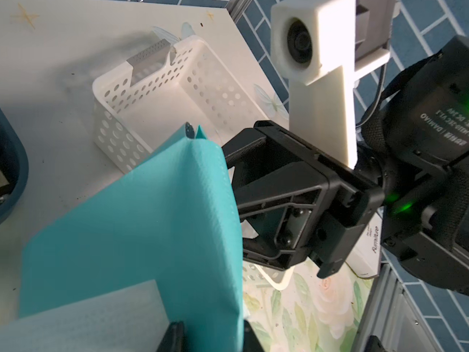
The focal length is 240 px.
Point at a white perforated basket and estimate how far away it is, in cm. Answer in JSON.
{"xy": [172, 86], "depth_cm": 41.0}
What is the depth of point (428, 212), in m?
0.159
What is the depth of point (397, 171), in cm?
16.4
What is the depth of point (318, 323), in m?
0.430
